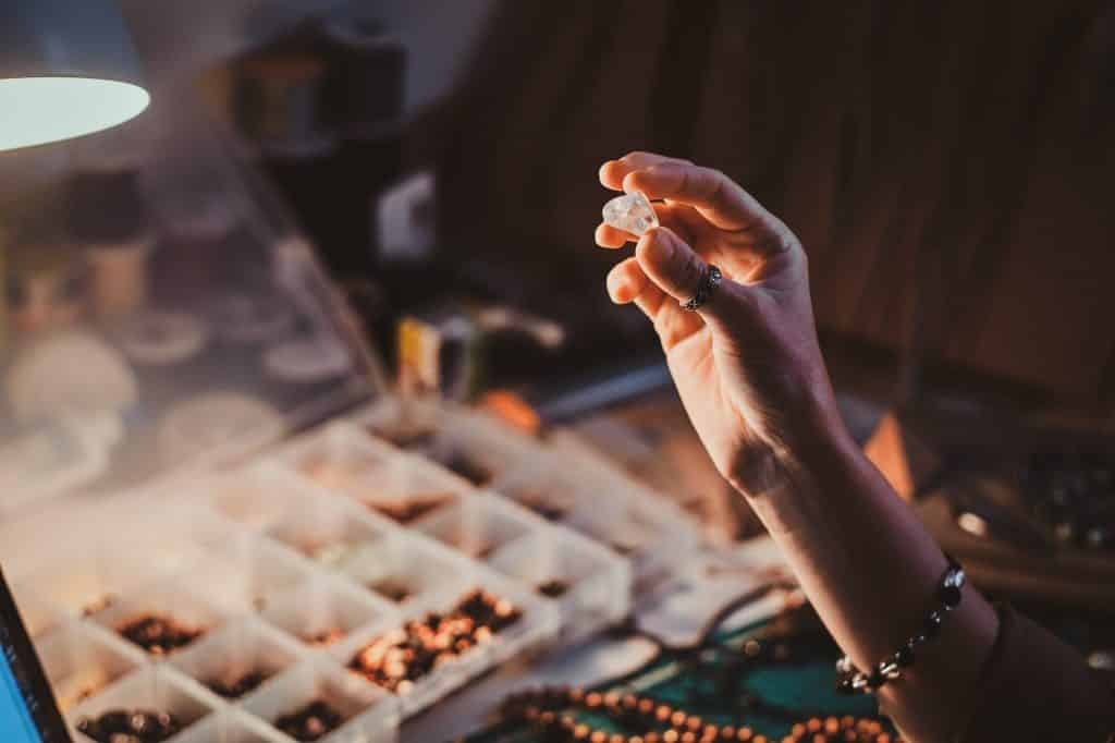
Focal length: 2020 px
Operator: Of the two, point (645,409) and the beaded bracelet, which is closest to the camera?
Robot: beaded bracelet
Operator: What depth does the camera see point (677,325) at (millimeters)? Roughly is fine. Just the number.
Robot: 823
Operator: What's the camera's distance to point (51,126) (millimeters)? Roughly is fine. Just the number.
Robot: 699
Operator: Let me check the distance from point (645,409) to the beaded bracelet at (907,650). (in millimeters) Roughly is fine. Just the number.
Robot: 380
Operator: distance from camera to point (426,380) (millimeters)? Roughly is fine. Just the number.
Robot: 1137
